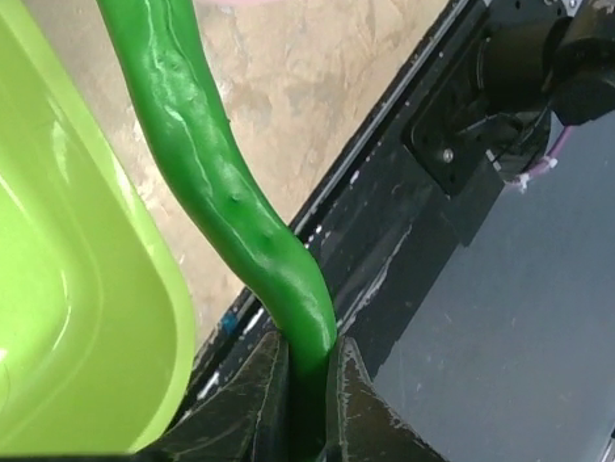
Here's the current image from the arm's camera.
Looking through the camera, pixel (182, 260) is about 316 millimeters away.
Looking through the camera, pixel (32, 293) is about 271 millimeters away.
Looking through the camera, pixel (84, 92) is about 276 millimeters away.
